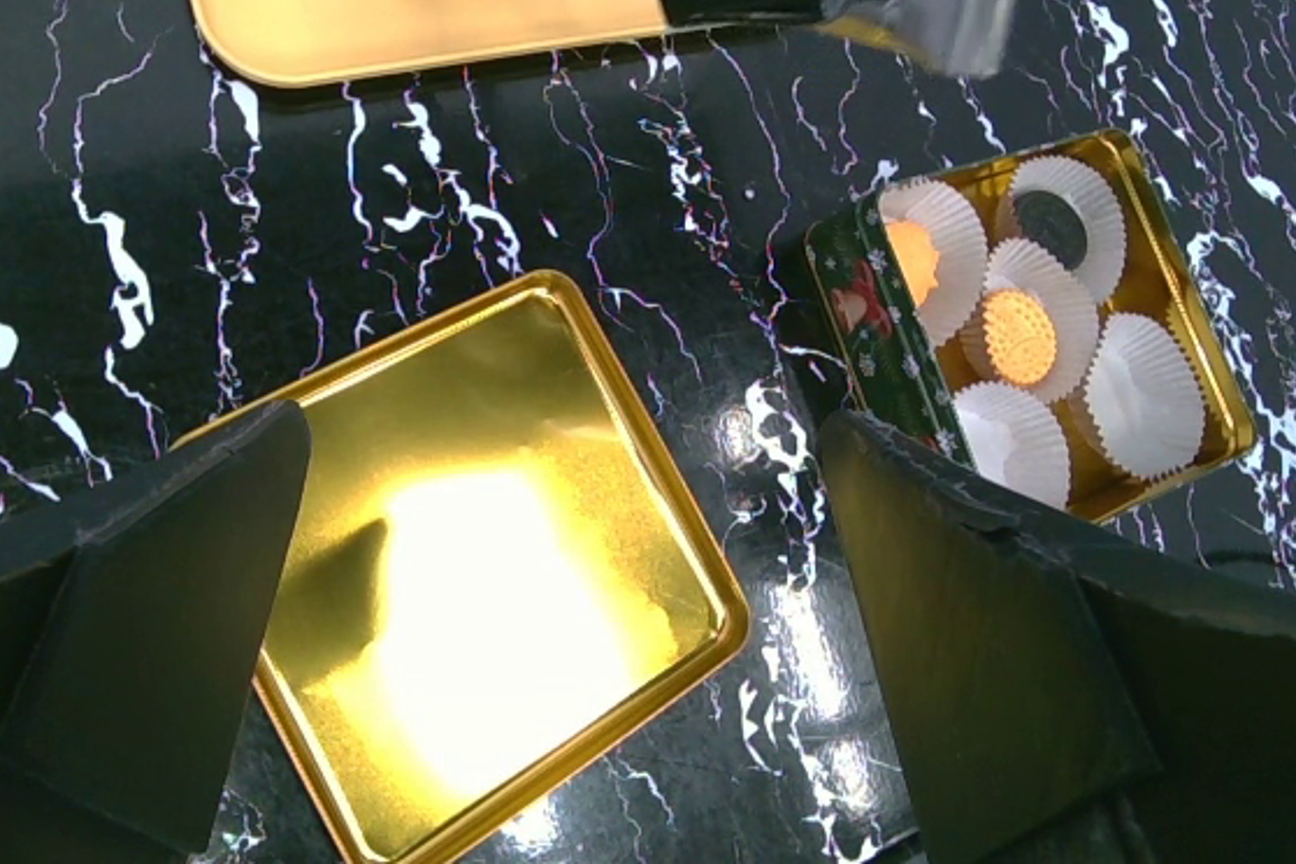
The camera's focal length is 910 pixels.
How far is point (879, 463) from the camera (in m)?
0.13
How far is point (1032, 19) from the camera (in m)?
0.52
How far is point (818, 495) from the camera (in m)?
0.40
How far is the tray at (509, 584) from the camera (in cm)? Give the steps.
Actual size ~ 17.6 cm
Edge pixels: (353, 359), (568, 774)
Size in pixels = sqrt((568 - 353)**2 + (774 - 359)**2) = 467 px
Distance = focal length * actual size / size in pixels = 910 * 17.6 / 467 = 34.3 cm
